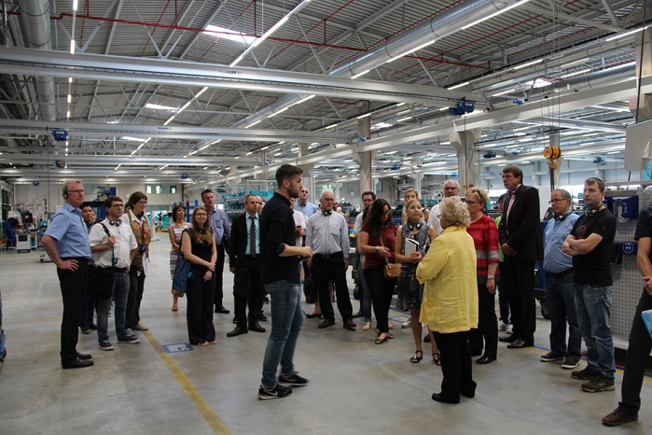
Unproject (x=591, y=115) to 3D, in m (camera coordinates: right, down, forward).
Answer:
(9.62, -3.70, 17.36)

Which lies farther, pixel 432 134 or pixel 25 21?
pixel 432 134

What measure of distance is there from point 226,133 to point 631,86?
10901mm

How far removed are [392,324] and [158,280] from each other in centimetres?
685

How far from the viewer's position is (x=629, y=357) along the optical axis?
3123 millimetres

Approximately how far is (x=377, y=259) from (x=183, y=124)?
15647 millimetres

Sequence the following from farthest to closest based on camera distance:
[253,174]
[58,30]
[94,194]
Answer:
1. [94,194]
2. [253,174]
3. [58,30]

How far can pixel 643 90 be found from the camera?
823 centimetres

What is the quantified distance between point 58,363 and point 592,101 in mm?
9867

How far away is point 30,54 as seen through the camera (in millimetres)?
7418

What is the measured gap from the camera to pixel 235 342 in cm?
540

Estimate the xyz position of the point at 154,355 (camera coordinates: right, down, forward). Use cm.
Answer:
(-178, 143, 497)

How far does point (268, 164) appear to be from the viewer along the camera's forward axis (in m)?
21.9

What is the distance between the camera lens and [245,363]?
4609mm

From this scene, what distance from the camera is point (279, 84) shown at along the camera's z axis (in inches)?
368

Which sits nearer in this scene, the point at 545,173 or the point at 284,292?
the point at 284,292

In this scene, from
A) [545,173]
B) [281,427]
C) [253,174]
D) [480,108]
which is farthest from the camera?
[545,173]

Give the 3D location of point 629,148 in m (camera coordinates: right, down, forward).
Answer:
(2.55, -0.58, 4.04)

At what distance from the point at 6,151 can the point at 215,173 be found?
11.4 meters

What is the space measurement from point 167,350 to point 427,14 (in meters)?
7.31

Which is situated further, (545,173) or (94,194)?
(94,194)

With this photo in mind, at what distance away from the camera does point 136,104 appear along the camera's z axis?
15523 millimetres

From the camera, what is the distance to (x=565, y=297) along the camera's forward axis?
14.1 feet
